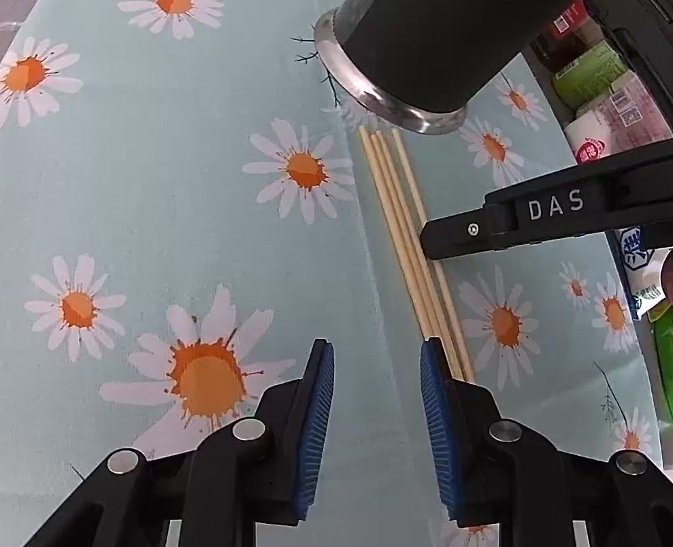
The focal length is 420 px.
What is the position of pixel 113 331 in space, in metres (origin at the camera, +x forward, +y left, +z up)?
(0.132, 0.078, -0.021)

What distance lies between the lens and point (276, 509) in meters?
0.069

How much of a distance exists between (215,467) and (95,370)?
8.0 centimetres

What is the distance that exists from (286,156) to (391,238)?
0.064 meters

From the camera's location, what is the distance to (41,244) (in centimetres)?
12.8

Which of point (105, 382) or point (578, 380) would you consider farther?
point (578, 380)

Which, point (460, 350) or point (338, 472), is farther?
point (460, 350)

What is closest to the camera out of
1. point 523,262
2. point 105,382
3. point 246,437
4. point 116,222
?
point 246,437

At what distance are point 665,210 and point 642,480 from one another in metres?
0.066

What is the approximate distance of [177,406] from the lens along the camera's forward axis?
133 mm

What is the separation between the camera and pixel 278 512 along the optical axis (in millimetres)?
70

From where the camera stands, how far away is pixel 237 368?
148 mm

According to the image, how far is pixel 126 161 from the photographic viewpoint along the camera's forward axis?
0.155 metres

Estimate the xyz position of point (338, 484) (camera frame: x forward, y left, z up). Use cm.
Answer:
(14.7, 0.1, -8.1)

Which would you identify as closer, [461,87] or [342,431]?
[342,431]

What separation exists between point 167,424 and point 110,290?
51 mm

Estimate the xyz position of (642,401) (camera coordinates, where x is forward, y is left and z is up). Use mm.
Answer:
(259, -239, -107)

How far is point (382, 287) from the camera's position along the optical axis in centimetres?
18.9

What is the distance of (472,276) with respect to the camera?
0.719 feet

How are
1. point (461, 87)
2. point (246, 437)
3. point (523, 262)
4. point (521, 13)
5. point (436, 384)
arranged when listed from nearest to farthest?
point (246, 437), point (436, 384), point (521, 13), point (461, 87), point (523, 262)

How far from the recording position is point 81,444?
113mm

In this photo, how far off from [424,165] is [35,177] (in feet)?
0.659

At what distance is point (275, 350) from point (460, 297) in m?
0.102
